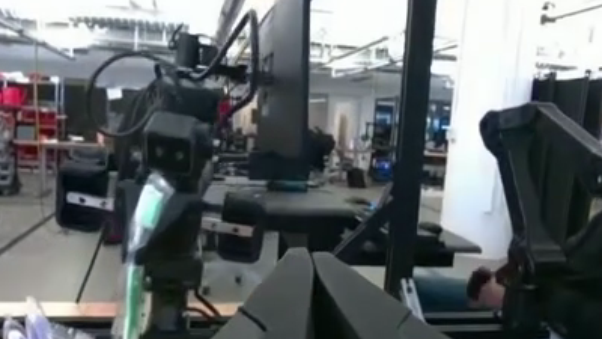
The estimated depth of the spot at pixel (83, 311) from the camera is 775 millimetres.
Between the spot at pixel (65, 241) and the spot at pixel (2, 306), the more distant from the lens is the spot at pixel (65, 241).
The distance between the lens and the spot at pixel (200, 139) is 435 millimetres.
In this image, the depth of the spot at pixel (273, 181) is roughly 1358 millimetres.
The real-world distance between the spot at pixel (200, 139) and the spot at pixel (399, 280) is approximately 475 millimetres.
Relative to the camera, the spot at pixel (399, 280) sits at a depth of 786 millimetres.
